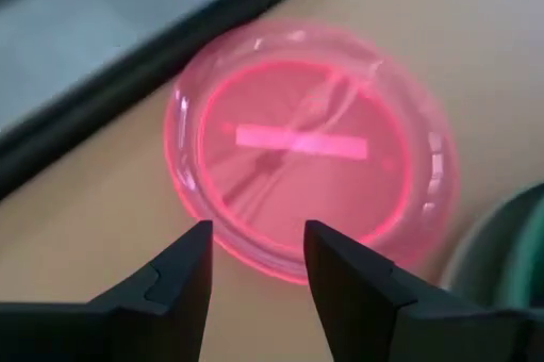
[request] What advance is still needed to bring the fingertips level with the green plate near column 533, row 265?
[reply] Estimated 3.2 centimeters.
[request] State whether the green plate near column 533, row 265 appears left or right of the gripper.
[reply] Right, no doubt.
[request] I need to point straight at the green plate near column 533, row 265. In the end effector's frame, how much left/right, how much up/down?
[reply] It's 12.6 centimeters to the right and 3.4 centimeters down.
